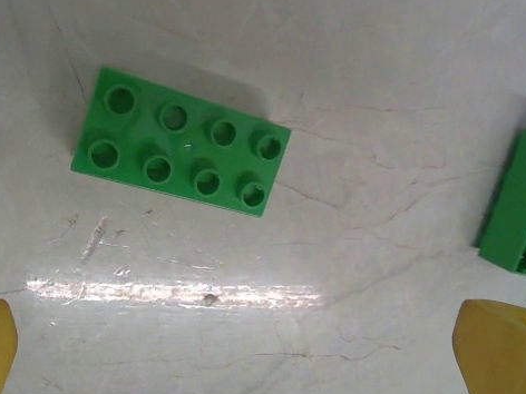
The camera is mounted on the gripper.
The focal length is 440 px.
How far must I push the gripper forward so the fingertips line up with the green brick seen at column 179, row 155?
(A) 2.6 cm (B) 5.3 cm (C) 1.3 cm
(B) 5.3 cm
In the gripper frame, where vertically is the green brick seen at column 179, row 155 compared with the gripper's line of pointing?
Up 1.4 cm.
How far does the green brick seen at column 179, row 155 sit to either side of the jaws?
Left 1.6 cm.
